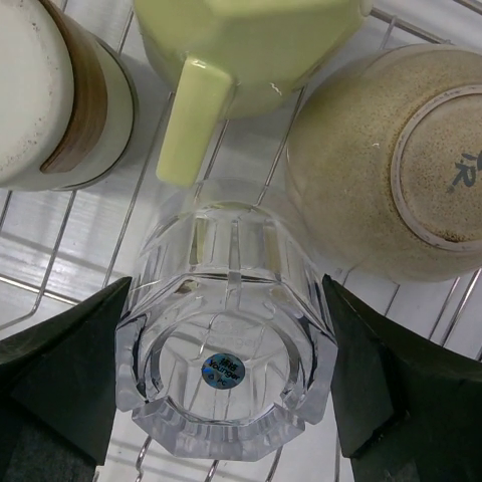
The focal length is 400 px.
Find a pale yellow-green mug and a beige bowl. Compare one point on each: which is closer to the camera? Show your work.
Pale yellow-green mug: pixel (234, 57), depth ≈ 10.9 cm
Beige bowl: pixel (419, 168), depth ≈ 13.8 cm
Depths: 10.9 < 13.8
Closer: pale yellow-green mug
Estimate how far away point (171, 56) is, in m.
0.112
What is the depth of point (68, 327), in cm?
9.5
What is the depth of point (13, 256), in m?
0.225
